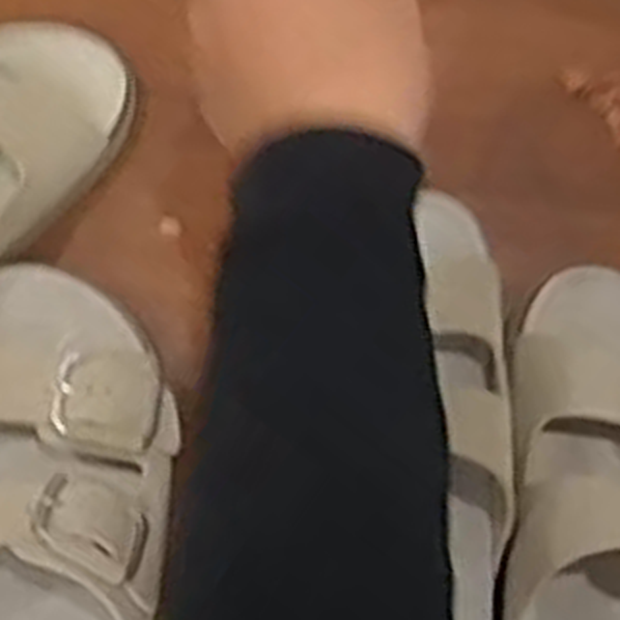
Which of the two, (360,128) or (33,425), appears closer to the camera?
(360,128)

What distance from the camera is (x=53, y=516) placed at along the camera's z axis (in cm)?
48.4

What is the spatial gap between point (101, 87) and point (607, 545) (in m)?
0.30

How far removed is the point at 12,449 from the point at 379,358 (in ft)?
0.69

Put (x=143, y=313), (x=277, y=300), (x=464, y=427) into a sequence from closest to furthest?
1. (x=277, y=300)
2. (x=464, y=427)
3. (x=143, y=313)

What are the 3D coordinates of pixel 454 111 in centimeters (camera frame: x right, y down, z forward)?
(6.9, -9.5, 60.8)

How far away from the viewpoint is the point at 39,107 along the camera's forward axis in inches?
22.66

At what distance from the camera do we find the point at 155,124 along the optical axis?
0.59 metres

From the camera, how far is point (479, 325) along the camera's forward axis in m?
0.54

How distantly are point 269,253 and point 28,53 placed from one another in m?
0.24

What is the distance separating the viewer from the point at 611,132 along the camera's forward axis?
0.61 meters

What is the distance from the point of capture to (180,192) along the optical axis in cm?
59.5

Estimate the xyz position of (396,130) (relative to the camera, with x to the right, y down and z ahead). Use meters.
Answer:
(0.028, -0.058, 0.407)

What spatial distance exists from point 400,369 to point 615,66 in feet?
0.95

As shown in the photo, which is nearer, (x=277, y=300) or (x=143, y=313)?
(x=277, y=300)

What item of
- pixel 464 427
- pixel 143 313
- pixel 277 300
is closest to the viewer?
pixel 277 300

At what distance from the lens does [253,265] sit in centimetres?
40.1

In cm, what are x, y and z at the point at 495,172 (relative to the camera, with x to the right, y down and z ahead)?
(8.7, -6.5, 60.6)

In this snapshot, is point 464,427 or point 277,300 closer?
point 277,300

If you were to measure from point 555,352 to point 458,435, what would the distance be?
71mm

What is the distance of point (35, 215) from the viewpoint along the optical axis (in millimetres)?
561

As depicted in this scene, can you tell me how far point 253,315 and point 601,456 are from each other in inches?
8.76

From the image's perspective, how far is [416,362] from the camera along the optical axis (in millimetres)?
406
